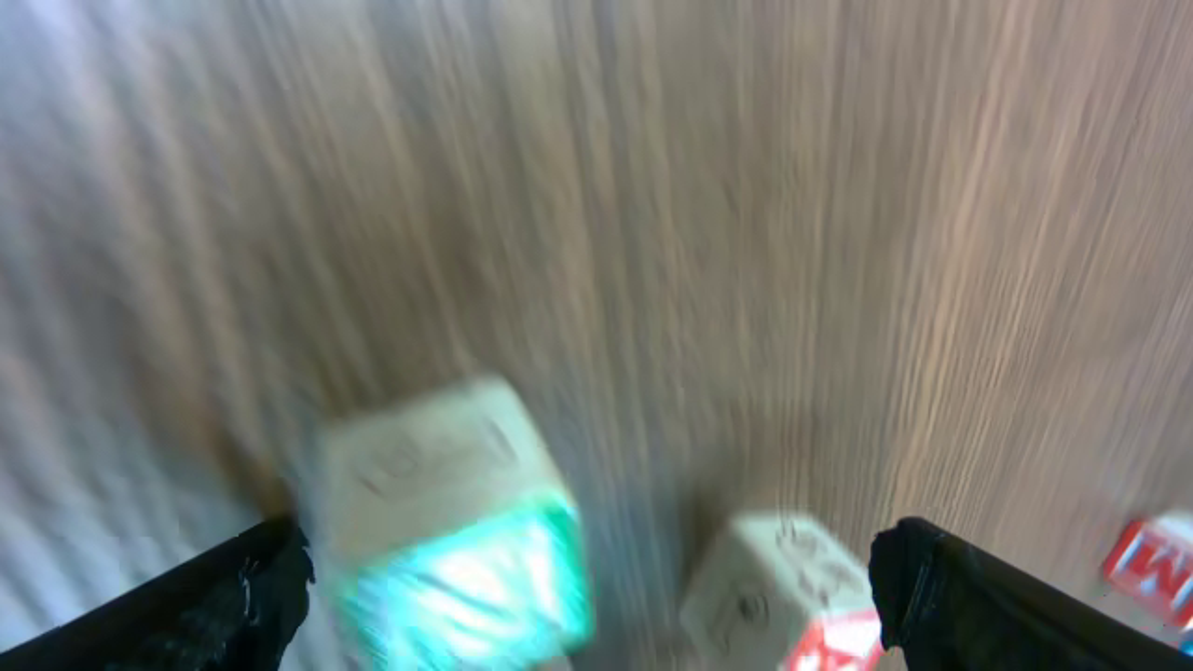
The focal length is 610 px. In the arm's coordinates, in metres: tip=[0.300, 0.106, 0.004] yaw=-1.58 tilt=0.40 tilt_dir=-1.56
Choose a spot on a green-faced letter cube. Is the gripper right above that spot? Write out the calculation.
Green-faced letter cube: at (450, 532)
Going straight down, the gripper lands at: (548, 472)
Offset right in the image ≈ -0.022 m
Offset up in the image ≈ 0.019 m (measured in the arm's xy plane; from this camera angle, the point appears below the landing spot)
Image right, in the arm's axes = (cos(yaw), sin(yaw)) = (cos(-1.58), sin(-1.58)) = (-0.009, -1.000)
Image up, in the arm's axes = (-sin(yaw), cos(yaw)) = (1.000, -0.009)
Move = offset right × image right + offset up × image up = -0.022 × (-0.009, -1.000) + 0.019 × (1.000, -0.009) = (0.019, 0.022) m
Target = tip + move = (0.300, 0.106) + (0.019, 0.022) = (0.319, 0.128) m
Length of the move = √(0.019² + 0.022²) = 0.029 m
Lined up (within 0.02 m)? 0.029 ≥ 0.02, so no
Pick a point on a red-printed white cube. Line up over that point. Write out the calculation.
Red-printed white cube: at (774, 597)
Going straight down, the gripper lands at: (548, 472)
Offset right in the image ≈ 0.039 m
Offset up in the image ≈ -0.027 m
Image right, in the arm's axes = (cos(yaw), sin(yaw)) = (cos(-1.58), sin(-1.58)) = (-0.009, -1.000)
Image up, in the arm's axes = (-sin(yaw), cos(yaw)) = (1.000, -0.009)
Move = offset right × image right + offset up × image up = 0.039 × (-0.009, -1.000) + (-0.027) × (1.000, -0.009) = (-0.027, -0.039) m
Target = tip + move = (0.300, 0.106) + (-0.027, -0.039) = (0.273, 0.067) m
Length of the move = √((-0.027)² + (-0.039)²) = 0.047 m
Already lined up (within 0.02 m)? 0.047 ≥ 0.02, so no
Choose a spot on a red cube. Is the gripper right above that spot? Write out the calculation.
Red cube: at (1156, 561)
Going straight down, the gripper lands at: (548, 472)
Offset right in the image ≈ 0.246 m
Offset up in the image ≈ -0.109 m
Image right, in the arm's axes = (cos(yaw), sin(yaw)) = (cos(-1.58), sin(-1.58)) = (-0.009, -1.000)
Image up, in the arm's axes = (-sin(yaw), cos(yaw)) = (1.000, -0.009)
Move = offset right × image right + offset up × image up = 0.246 × (-0.009, -1.000) + (-0.109) × (1.000, -0.009) = (-0.111, -0.245) m
Target = tip + move = (0.300, 0.106) + (-0.111, -0.245) = (0.189, -0.139) m
Length of the move = √((-0.111)² + (-0.245)²) = 0.269 m
Lined up (within 0.02 m)? 0.269 ≥ 0.02, so no
